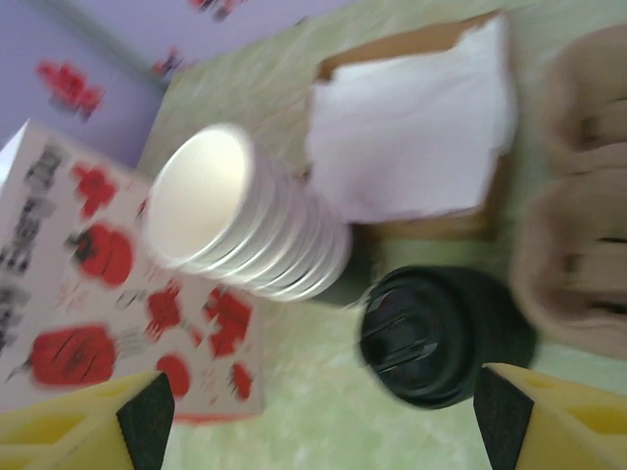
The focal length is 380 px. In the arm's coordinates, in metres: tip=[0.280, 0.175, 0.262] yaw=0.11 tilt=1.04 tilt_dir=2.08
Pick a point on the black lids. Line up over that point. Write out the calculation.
Black lids: at (440, 333)
Spot straight below the gripper: (511, 414)
Error right in the image ≈ -0.011 m
Error up in the image ≈ 0.039 m
Image right, in the arm's axes = (cos(yaw), sin(yaw)) = (cos(0.11), sin(0.11)) = (0.994, 0.110)
Image up, in the arm's axes = (-sin(yaw), cos(yaw)) = (-0.110, 0.994)
Move = error right × image right + error up × image up = -0.011 × (0.994, 0.110) + 0.039 × (-0.110, 0.994) = (-0.015, 0.038) m
Target = tip + move = (0.280, 0.175) + (-0.015, 0.038) = (0.265, 0.213) m
Distance to move = √((-0.015)² + 0.038²) = 0.041 m
Lined up already (within 0.02 m)? 0.041 ≥ 0.02, so no
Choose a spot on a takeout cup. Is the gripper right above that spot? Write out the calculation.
Takeout cup: at (202, 196)
Spot straight below the gripper: (511, 414)
Error right in the image ≈ -0.128 m
Error up in the image ≈ 0.132 m
Image right, in the arm's axes = (cos(yaw), sin(yaw)) = (cos(0.11), sin(0.11)) = (0.994, 0.110)
Image up, in the arm's axes = (-sin(yaw), cos(yaw)) = (-0.110, 0.994)
Move = error right × image right + error up × image up = -0.128 × (0.994, 0.110) + 0.132 × (-0.110, 0.994) = (-0.142, 0.117) m
Target = tip + move = (0.280, 0.175) + (-0.142, 0.117) = (0.138, 0.292) m
Distance to move = √((-0.142)² + 0.117²) = 0.184 m
Lined up (within 0.02 m)? 0.184 ≥ 0.02, so no
